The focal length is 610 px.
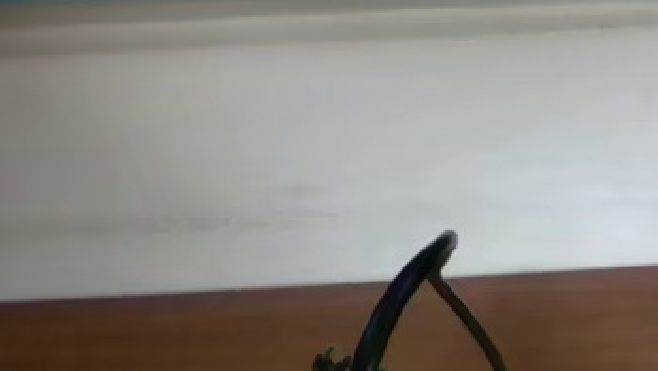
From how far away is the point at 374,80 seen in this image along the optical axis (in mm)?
579

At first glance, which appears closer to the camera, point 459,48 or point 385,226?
point 459,48

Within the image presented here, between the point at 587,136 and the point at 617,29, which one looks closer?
the point at 617,29

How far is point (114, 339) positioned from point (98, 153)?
0.253 metres

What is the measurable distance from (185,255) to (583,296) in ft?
1.639

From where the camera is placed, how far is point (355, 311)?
766 millimetres

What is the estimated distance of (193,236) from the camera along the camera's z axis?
2.391ft

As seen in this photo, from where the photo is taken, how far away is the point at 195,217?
0.706m

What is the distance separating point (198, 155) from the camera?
642 millimetres

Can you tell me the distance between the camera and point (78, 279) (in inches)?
30.65

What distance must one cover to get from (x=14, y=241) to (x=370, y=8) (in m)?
0.498

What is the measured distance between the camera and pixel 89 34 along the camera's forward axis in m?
0.541

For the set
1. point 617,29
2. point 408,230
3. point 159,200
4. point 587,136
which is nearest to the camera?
point 617,29

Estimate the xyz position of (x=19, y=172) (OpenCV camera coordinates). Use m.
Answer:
(-0.320, -0.014, 0.651)

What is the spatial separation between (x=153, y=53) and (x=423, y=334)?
441mm

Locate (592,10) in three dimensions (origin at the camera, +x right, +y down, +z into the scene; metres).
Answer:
(0.234, -0.156, 0.528)

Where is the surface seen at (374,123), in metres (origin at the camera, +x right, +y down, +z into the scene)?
(0.046, -0.063, 0.616)

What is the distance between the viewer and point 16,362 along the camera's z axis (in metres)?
0.743

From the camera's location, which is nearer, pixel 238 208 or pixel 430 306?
pixel 238 208

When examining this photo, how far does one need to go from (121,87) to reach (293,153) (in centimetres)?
17.7

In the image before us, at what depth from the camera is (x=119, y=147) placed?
63.2 cm

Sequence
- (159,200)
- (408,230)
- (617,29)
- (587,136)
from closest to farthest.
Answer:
(617,29) → (587,136) → (159,200) → (408,230)

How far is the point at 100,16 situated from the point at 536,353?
23.01 inches
